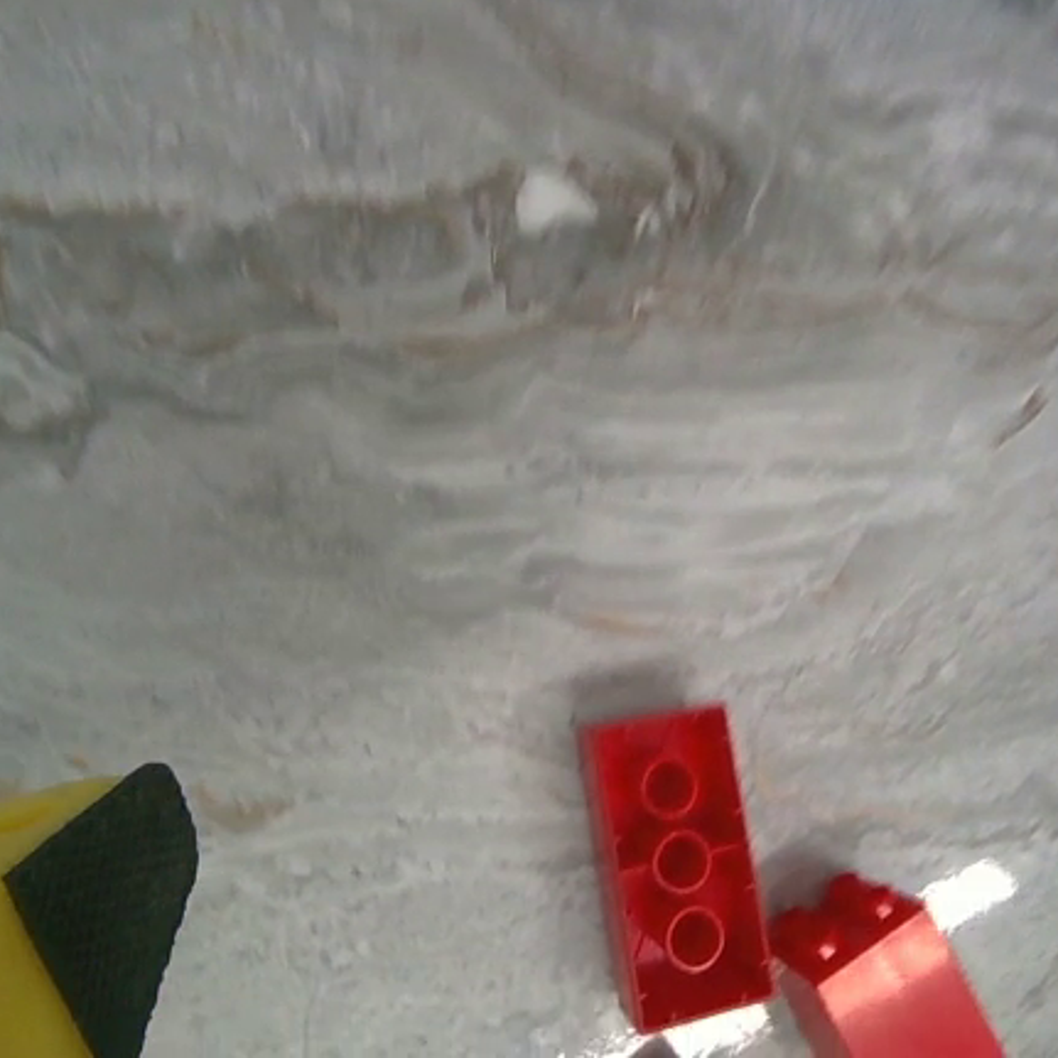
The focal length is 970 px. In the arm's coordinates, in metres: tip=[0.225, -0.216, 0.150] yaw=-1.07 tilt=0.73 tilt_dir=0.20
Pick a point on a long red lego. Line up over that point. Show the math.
Long red lego: at (673, 862)
Where the gripper would land: (499, 760)
Gap right in the picture ≈ 0.037 m
Gap up in the picture ≈ -0.022 m
Picture right, in the arm's axes = (cos(yaw), sin(yaw)) = (cos(-1.07), sin(-1.07)) = (0.480, -0.877)
Picture up, in the arm's axes = (-sin(yaw), cos(yaw)) = (0.877, 0.480)
Move = gap right * picture right + gap up * picture up = 0.037 * (0.480, -0.877) + (-0.022) * (0.877, 0.480) = (-0.002, -0.043) m
Target = tip + move = (0.225, -0.216) + (-0.002, -0.043) = (0.223, -0.259) m
Length of the move = sqrt((-0.002)^2 + (-0.043)^2) = 0.043 m
Lined up to begin with (within 0.02 m)? 0.043 >= 0.02, so no
